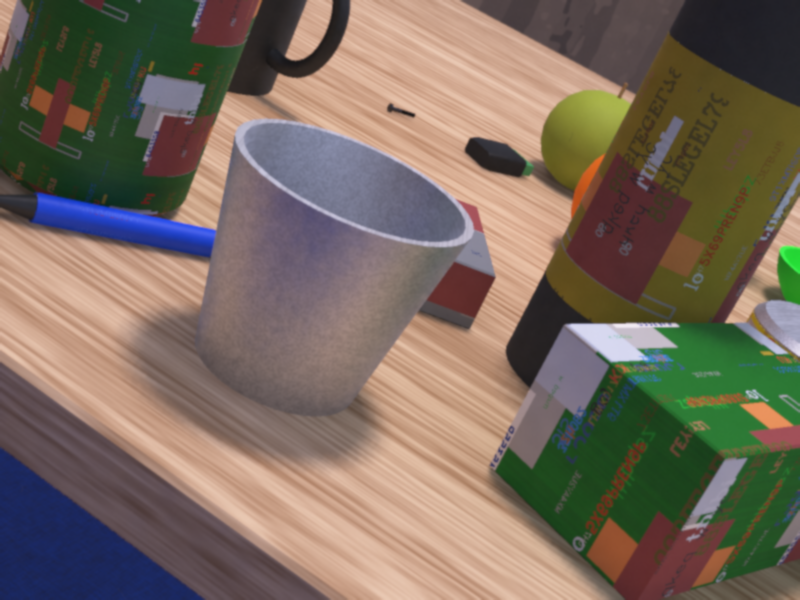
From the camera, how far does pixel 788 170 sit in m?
0.48

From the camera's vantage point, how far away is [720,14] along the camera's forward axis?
46.8 cm

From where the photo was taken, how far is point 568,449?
0.43 meters

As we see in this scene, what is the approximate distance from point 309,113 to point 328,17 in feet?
0.86

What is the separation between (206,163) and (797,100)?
273mm

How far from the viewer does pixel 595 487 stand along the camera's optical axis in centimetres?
42.2

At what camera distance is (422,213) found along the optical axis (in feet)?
1.50

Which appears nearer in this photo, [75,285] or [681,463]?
[681,463]

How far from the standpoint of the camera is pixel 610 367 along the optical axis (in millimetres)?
418

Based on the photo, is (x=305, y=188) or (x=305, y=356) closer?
(x=305, y=356)

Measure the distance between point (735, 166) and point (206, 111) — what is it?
0.672ft

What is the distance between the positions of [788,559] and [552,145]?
14.98 inches

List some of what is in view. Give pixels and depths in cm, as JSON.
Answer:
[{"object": "marker", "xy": [110, 223], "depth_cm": 48.2}, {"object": "cup", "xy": [316, 268], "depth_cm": 39.7}]

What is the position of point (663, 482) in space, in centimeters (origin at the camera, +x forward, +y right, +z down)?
(40.4, 8.4, 5.8)

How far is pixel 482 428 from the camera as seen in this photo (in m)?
0.48

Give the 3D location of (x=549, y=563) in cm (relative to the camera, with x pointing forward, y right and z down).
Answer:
(41.5, 4.9, 8.6)

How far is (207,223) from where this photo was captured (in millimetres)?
541

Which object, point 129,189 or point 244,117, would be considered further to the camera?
point 244,117
